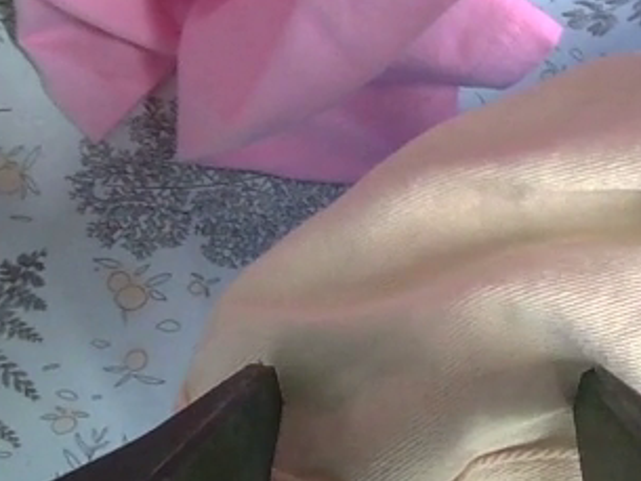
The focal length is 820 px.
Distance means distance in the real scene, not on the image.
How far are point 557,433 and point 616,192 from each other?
1.76 inches

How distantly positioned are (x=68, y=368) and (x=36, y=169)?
0.242ft

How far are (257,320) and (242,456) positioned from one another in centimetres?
3.4

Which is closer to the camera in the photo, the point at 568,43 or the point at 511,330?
the point at 511,330

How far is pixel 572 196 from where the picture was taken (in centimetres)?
14.2

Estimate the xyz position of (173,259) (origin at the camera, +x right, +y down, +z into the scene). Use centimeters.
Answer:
(-5.6, 0.8, 32.9)

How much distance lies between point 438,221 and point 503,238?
1.2cm

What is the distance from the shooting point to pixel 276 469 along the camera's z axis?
14.8cm

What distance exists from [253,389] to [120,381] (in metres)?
0.20

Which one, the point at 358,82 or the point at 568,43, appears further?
the point at 568,43

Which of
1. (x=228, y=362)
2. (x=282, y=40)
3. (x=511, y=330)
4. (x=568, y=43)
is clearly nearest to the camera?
(x=511, y=330)

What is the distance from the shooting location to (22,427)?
12.24 inches

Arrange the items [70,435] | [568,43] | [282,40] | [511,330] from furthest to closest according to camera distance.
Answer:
[568,43]
[70,435]
[282,40]
[511,330]

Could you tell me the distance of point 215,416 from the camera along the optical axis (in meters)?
0.12

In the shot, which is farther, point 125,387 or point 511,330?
point 125,387

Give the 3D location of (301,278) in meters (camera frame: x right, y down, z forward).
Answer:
(-0.003, 0.007, 0.156)

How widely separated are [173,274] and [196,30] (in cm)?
9.5

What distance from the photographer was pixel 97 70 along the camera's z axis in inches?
12.23

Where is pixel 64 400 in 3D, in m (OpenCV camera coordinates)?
(-0.094, 0.059, 0.316)

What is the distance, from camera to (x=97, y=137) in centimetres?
31.7

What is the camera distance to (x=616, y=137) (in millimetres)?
138

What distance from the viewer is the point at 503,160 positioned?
14.4 cm

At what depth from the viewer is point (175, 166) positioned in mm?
330
